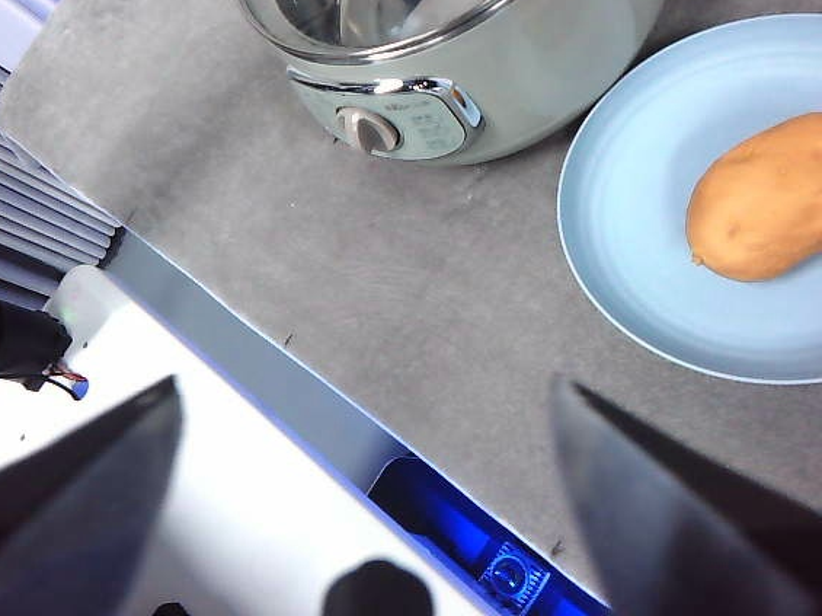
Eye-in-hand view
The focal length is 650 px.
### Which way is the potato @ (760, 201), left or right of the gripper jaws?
right

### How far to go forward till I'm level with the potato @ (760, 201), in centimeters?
17.3

